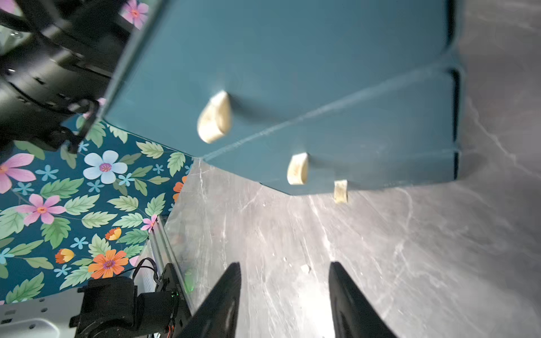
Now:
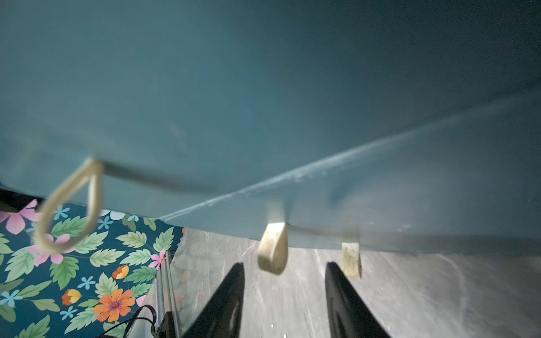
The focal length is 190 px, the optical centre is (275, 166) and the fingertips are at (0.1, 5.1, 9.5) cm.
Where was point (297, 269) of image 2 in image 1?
[294, 211]
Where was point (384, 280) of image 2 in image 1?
[361, 209]
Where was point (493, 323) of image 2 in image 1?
[425, 223]
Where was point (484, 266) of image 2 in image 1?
[424, 192]
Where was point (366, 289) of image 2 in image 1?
[348, 217]
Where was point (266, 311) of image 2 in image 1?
[268, 245]
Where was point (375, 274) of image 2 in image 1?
[355, 206]
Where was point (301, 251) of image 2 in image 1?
[298, 198]
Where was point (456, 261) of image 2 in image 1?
[408, 191]
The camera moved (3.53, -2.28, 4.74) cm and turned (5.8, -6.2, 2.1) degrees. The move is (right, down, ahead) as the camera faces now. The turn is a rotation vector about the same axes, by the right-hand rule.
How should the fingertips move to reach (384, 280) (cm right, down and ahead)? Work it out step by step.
In image 1: (361, 209)
Lens distortion: small
Corrected for the turn = (361, 209) rotated by (-5.8, 6.2, -2.1) degrees = (392, 229)
Disparity in y = 229 - 280 = -51 px
Pixels from centre = 229 - 166 = 63 px
Depth = (focal length * move down - pixels from centre * move ahead) / disparity = (190 * (-2.28) - 63 * 4.74) / (-51) = (-433.2 - 298.62) / (-51) = -731.82 / (-51) = 14.3 cm
Right of the camera ≈ 8.2 cm
Down from the camera ≈ 8.0 cm
From the fingertips = (right, down, depth) - fingertips = (8.2, 8.0, 14.3) - (0.1, 5.1, 9.5) = (8.1, 2.9, 4.8) cm
Between the fingers? no
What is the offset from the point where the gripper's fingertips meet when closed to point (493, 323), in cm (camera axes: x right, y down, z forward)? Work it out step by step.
In image 1: (425, 223)
Lens distortion: small
Corrected for the turn = (425, 223) rotated by (-5.8, 6.2, -2.1) degrees = (471, 245)
Disparity in y = 245 - 323 = -78 px
Pixels from centre = 245 - 166 = 79 px
Depth = (focal length * move down - pixels from centre * move ahead) / disparity = (190 * (-2.28) - 79 * 4.74) / (-78) = (-433.2 - 374.46) / (-78) = -807.66 / (-78) = 10.4 cm
Right of the camera ≈ 12.0 cm
Down from the camera ≈ 8.2 cm
From the fingertips = (right, down, depth) - fingertips = (12.0, 8.2, 10.4) - (0.1, 5.1, 9.5) = (11.9, 3.1, 0.9) cm
Between the fingers? no
